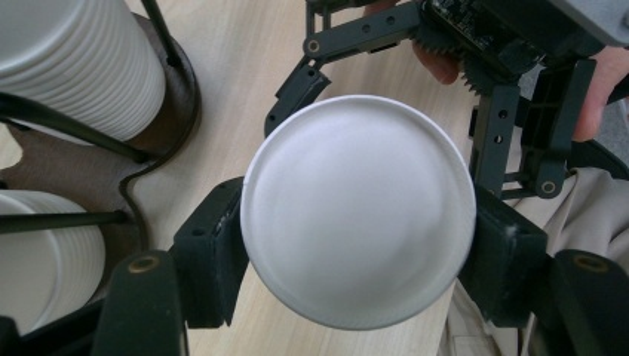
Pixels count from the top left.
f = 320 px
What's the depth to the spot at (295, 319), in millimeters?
215mm
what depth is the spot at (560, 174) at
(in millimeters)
125mm
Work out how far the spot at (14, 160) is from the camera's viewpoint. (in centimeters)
18.8cm
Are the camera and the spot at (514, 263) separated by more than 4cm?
Yes
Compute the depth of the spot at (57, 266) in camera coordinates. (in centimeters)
14.2cm
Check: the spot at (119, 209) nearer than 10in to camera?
Yes
